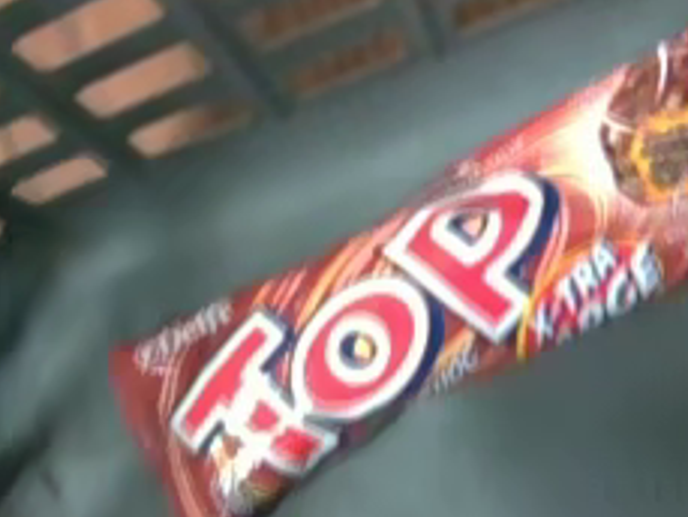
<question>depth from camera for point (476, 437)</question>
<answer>Around 217mm</answer>
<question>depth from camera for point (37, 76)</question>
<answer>Around 185mm</answer>
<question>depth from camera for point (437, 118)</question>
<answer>Around 229mm</answer>
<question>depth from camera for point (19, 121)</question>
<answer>Around 198mm</answer>
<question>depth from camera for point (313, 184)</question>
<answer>Around 235mm</answer>
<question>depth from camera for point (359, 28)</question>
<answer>Around 202mm</answer>
